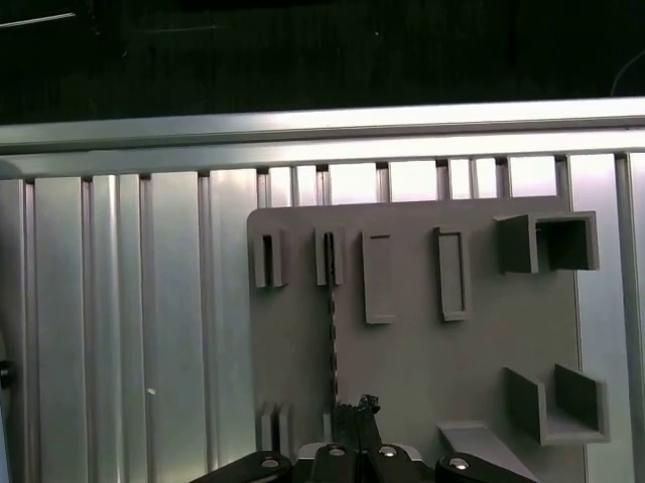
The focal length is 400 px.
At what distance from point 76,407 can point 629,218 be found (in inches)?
15.26

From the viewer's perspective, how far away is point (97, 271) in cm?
26.2

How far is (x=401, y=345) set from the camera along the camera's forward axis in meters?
0.254

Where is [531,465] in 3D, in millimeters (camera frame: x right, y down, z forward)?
(135, 140, 253)

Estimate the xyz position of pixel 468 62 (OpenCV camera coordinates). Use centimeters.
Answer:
(40.1, -50.2, 107.9)

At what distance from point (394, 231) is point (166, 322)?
0.160 meters

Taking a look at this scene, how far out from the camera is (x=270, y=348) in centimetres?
25.5

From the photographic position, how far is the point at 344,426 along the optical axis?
14.4cm

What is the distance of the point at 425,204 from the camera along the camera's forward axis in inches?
10.07

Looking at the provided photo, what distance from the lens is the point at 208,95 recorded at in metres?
1.092

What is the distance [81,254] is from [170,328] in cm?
7.8

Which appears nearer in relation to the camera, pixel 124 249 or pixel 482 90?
pixel 124 249

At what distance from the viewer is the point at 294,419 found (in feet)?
0.833

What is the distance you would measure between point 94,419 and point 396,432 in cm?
19.9

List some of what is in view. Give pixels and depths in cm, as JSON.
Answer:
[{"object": "gray moulded tray", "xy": [423, 351], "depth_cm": 25.4}]

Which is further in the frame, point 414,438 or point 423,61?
point 423,61

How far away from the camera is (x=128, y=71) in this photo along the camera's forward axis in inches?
43.21
